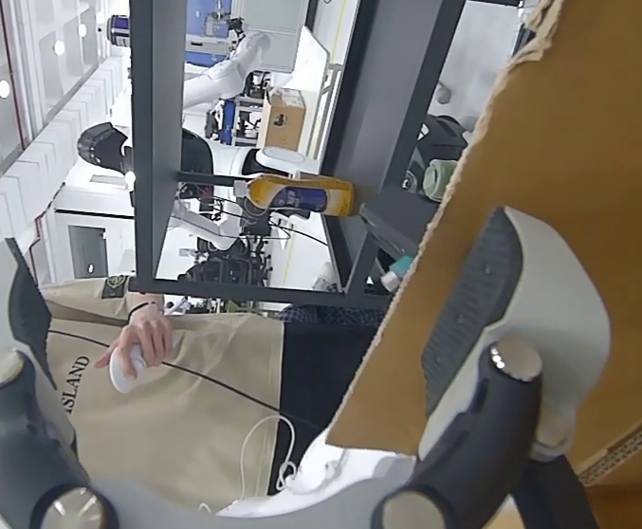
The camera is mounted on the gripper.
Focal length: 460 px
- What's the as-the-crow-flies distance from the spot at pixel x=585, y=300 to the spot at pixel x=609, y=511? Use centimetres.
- Best guess: 18.9 cm.
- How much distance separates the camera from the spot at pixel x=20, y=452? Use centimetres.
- 6.7 cm from the camera.
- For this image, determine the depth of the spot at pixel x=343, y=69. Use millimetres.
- Roughly 801 mm from the viewpoint.
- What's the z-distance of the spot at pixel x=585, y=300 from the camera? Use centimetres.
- I'd estimate 8.6 cm.
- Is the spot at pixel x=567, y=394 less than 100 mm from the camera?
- Yes.
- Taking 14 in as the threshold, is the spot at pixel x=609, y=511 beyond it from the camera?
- No.
